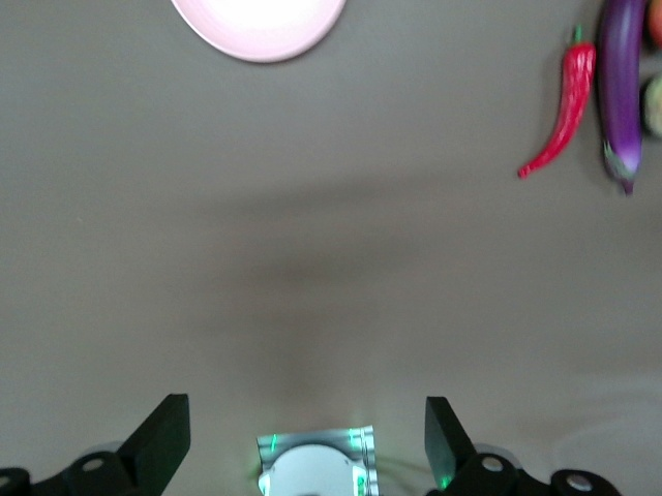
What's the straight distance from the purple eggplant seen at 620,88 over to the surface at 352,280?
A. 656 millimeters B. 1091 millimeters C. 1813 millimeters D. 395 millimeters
D
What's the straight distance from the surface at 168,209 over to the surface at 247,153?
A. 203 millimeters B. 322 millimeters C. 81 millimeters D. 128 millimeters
D
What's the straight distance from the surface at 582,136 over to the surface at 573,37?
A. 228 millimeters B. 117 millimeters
B
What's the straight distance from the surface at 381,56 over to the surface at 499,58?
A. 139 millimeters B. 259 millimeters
A
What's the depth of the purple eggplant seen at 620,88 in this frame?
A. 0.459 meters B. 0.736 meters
A
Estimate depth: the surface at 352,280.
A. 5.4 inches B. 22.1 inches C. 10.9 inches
B
